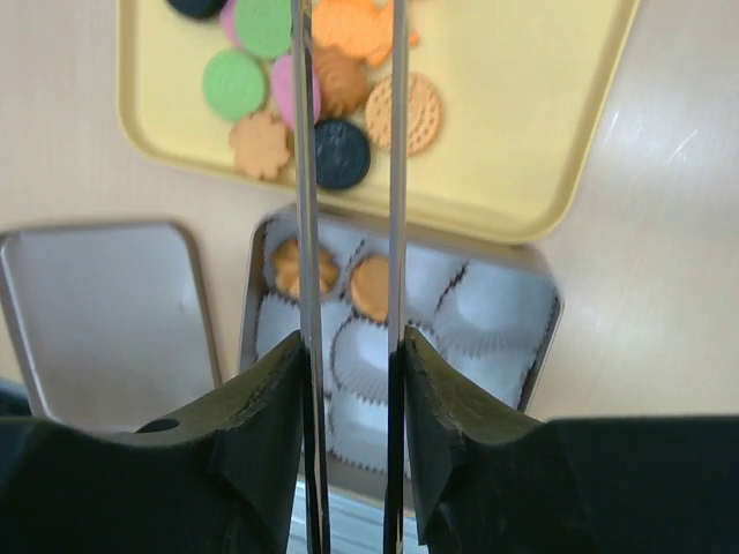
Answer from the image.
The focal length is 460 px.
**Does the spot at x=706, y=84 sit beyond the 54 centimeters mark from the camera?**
nope

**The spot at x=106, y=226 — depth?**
35.4 centimeters

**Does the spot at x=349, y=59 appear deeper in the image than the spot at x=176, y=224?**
nope

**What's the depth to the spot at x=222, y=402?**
8.7 centimeters

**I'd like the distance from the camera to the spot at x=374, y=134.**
28.9 centimeters

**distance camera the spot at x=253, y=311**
30.6 centimeters

